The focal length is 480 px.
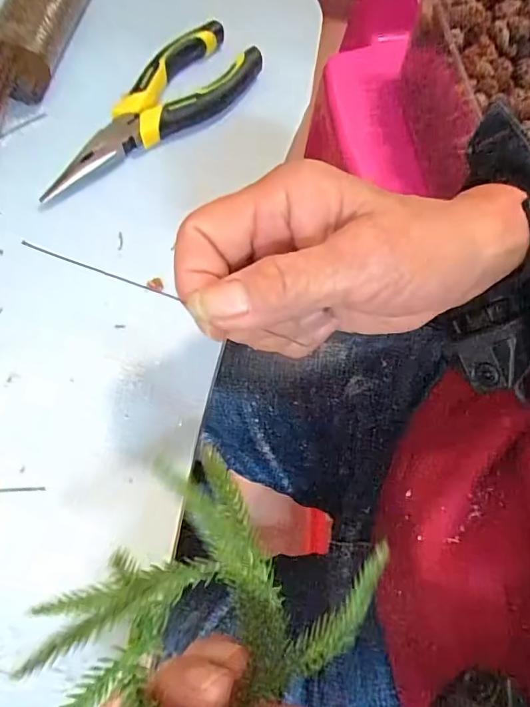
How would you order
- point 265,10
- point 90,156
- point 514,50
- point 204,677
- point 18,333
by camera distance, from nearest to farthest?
point 204,677
point 18,333
point 90,156
point 265,10
point 514,50

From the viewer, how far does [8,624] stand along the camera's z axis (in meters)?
0.203

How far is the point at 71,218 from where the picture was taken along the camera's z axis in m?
0.271

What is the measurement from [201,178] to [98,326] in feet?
0.380

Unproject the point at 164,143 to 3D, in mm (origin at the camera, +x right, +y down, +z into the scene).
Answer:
(-60, -126, 287)

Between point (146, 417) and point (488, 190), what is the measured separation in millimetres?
186

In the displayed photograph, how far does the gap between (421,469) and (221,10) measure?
1.269ft

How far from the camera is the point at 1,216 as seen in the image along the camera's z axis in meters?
0.272

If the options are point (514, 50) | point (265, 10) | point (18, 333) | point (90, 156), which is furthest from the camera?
point (514, 50)

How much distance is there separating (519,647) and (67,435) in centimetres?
22.5

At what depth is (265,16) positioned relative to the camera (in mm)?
387

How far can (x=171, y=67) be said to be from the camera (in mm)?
300

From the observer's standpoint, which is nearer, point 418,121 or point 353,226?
point 353,226

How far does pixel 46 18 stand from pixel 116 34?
11.2 centimetres

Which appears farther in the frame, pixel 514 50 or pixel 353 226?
pixel 514 50

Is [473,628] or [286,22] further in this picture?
[286,22]

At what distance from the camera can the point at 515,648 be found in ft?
0.680

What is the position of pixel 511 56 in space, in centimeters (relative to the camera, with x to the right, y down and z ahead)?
(31.0, -37.4, 60.1)

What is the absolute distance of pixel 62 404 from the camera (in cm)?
23.7

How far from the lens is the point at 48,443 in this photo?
0.230 metres

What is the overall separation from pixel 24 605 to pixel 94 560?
0.032 metres

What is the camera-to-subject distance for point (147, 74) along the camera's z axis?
298 mm

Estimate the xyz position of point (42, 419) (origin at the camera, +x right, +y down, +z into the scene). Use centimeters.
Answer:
(-10.9, 3.2, 23.3)
